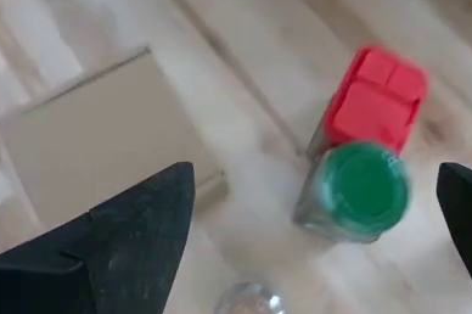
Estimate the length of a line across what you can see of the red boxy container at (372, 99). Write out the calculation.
Physical span: about 4.9 cm
Opposite edges: (334, 92), (412, 126)
Apparent span = sqrt((412 - 334)^2 + (126 - 92)^2) = 85 px
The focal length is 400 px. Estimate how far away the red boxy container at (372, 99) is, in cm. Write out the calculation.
Depth = focal length * physical span / apparent span = 400 * 4.9 / 85 = 23.1 cm
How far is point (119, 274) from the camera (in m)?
0.07
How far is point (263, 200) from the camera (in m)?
0.29
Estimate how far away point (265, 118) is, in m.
0.31
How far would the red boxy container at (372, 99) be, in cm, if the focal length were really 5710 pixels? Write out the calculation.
Depth = focal length * physical span / apparent span = 5710 * 4.9 / 85 = 329.2 cm
